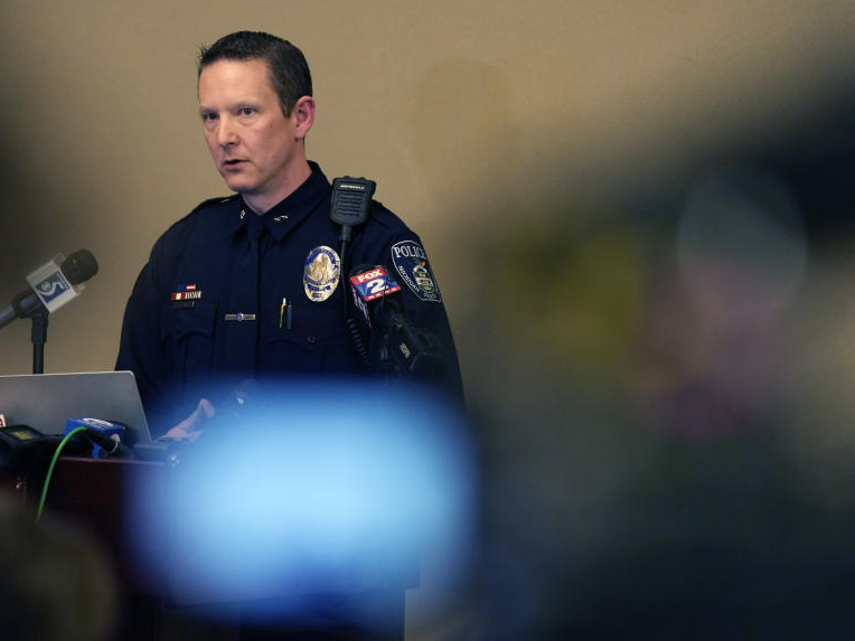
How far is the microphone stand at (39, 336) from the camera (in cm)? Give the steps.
Opposite edges: (39, 307), (39, 374)
Actual size across the view: about 9.5 cm
Apparent size = 374 - 307 = 67 px
Focal length: about 4630 px
Distance = focal length * actual size / apparent size = 4630 * 9.5 / 67 = 656.5 cm
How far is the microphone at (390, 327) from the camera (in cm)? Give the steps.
Opposite edges: (387, 272), (438, 382)
Actual size across the view: about 16.1 cm
Apparent size = sqrt((438 - 387)^2 + (382 - 272)^2) = 121 px
Distance = focal length * actual size / apparent size = 4630 * 16.1 / 121 = 616.1 cm
